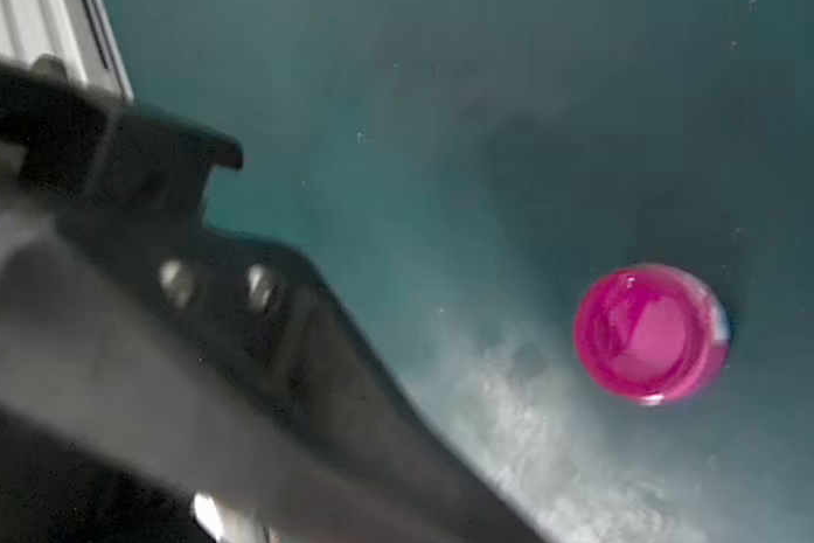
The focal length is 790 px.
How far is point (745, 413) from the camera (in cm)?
20.8
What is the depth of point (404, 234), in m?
0.276
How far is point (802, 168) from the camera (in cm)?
20.8
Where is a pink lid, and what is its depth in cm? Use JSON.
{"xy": [654, 321], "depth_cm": 20.9}
